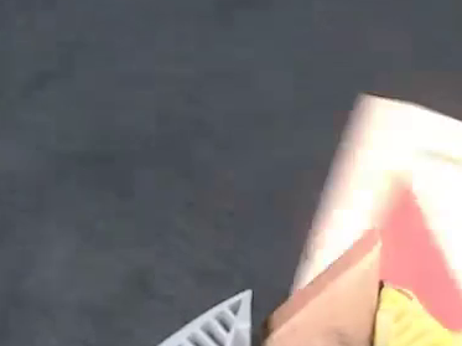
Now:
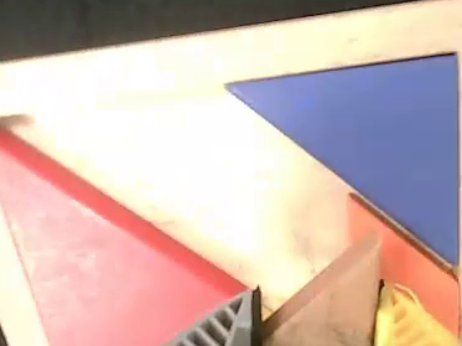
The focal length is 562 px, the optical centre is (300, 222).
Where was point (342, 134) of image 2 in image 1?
out of view
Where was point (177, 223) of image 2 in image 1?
out of view
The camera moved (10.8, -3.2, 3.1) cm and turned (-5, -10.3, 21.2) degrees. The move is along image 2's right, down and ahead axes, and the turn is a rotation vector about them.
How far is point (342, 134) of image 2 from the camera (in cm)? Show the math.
Match in image 1: out of view, so can't triangulate
Depth ≈ 12.0 cm
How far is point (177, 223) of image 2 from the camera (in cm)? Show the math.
Match in image 1: out of view, so can't triangulate
Depth ≈ 13.2 cm
